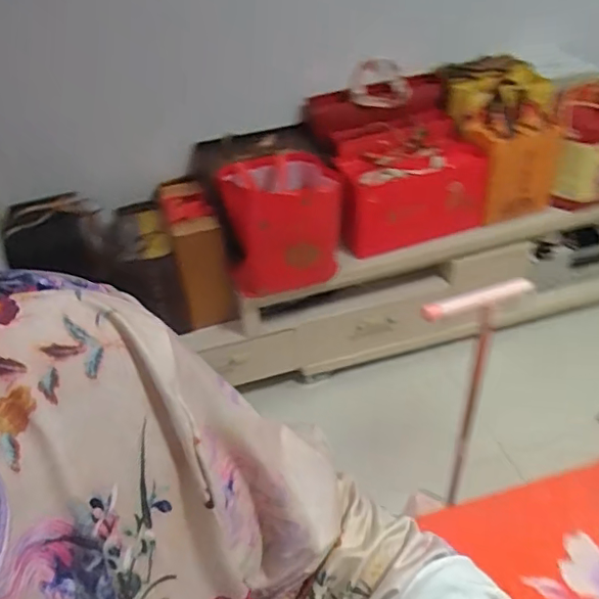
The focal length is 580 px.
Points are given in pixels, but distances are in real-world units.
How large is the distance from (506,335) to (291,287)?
80.6 cm

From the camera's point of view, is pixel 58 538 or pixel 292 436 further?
pixel 292 436

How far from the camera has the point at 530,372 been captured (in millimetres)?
1813

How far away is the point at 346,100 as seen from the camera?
66.99 inches

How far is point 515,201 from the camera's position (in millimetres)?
1653

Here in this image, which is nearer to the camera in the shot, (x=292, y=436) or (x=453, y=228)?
(x=292, y=436)

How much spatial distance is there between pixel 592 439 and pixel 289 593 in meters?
1.550

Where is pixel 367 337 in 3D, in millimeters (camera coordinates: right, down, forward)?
(208, 118, 1773)

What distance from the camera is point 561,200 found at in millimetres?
1721

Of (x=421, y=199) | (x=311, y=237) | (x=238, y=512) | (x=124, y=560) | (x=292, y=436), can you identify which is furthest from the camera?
(x=421, y=199)

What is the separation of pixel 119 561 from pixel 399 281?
60.43 inches

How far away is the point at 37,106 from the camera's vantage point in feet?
5.833

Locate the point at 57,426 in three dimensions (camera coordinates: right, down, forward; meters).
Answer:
(-0.082, 0.043, 0.196)

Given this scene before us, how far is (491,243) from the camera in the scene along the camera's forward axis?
5.783 ft

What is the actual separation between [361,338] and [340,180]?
53.5 centimetres

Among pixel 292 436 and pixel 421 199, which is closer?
pixel 292 436

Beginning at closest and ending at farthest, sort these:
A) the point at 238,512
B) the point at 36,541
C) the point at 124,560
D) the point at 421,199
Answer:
the point at 36,541
the point at 124,560
the point at 238,512
the point at 421,199

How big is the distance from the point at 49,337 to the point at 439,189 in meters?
1.465

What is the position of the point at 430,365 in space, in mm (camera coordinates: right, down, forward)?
(431, 216, 1895)

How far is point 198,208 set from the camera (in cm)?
152.6

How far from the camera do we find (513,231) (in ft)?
5.781

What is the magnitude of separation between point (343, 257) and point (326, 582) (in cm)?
130.9

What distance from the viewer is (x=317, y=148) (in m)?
1.749
